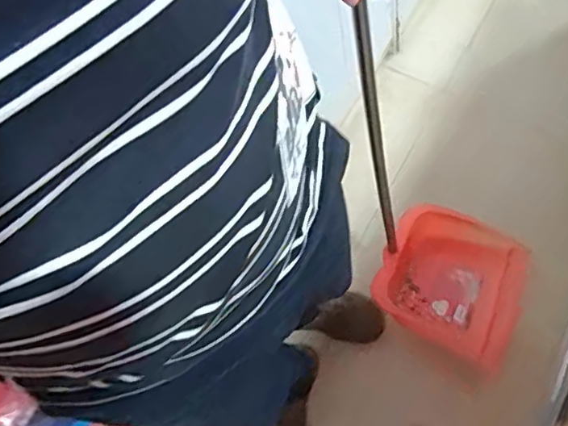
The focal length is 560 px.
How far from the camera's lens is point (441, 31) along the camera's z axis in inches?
77.76

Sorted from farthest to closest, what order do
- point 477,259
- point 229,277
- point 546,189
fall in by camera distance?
point 546,189 > point 477,259 > point 229,277

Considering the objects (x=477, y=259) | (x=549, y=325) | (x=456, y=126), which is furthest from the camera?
(x=456, y=126)

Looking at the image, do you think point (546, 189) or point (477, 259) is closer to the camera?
point (477, 259)

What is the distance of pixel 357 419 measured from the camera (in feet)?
4.562

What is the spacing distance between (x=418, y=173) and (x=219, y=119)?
1429mm

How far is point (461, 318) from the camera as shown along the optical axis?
114.6 centimetres

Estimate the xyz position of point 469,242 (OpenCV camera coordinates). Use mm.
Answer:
(410, 66, 1200)

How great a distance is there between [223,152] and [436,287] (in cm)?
97.9

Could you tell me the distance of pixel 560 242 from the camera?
137.6 centimetres

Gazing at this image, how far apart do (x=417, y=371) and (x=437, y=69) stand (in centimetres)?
104.2

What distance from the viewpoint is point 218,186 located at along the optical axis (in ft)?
1.088

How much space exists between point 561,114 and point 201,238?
1512mm

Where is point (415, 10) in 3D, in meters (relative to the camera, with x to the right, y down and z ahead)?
(0.508, -0.794, 2.072)

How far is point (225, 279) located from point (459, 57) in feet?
5.849

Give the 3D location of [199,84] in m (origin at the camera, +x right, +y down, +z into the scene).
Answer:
(-0.037, -0.060, 0.264)

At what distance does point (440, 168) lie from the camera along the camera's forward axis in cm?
163.5

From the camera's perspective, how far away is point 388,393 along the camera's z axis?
1414mm

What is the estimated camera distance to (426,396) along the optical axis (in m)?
1.388

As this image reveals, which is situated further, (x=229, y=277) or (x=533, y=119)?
(x=533, y=119)

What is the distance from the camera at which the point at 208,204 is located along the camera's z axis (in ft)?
1.086

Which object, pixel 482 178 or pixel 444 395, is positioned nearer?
pixel 444 395

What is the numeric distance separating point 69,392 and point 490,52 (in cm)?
179.3
